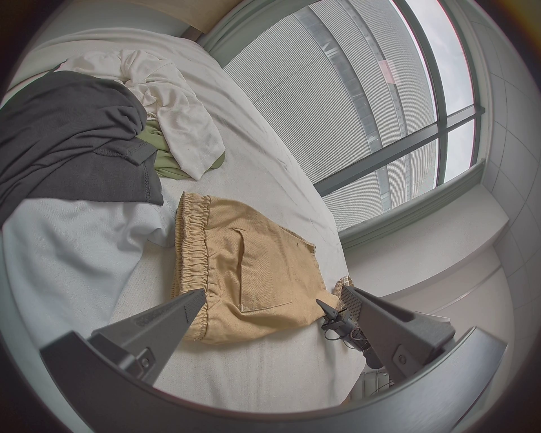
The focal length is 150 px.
Let me know the depth of the spot at (182, 177). (in m)
Answer:
0.204 metres.
From the camera, how far is the spot at (259, 266), in m?
Answer:
0.200 metres.
Distance of the spot at (221, 103) from the lens, in m?
Answer:
0.401 metres.
Compute the norm of the vector from the spot at (259, 266) to the spot at (339, 222). (in m)
Answer:
1.734 metres.
Looking at this photo, is the spot at (339, 222) or the spot at (247, 181) farther from where the picture was taken?
Answer:
The spot at (339, 222).
the spot at (243, 117) vs the spot at (181, 238), which is further away
Answer:
The spot at (243, 117).
